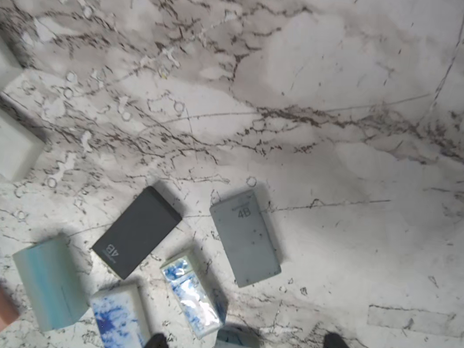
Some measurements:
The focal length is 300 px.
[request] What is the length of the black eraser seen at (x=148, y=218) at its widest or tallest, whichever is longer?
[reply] 1.8 inches
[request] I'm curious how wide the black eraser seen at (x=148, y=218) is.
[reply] 0.9 inches
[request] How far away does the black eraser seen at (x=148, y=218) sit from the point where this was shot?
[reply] 6.2 inches
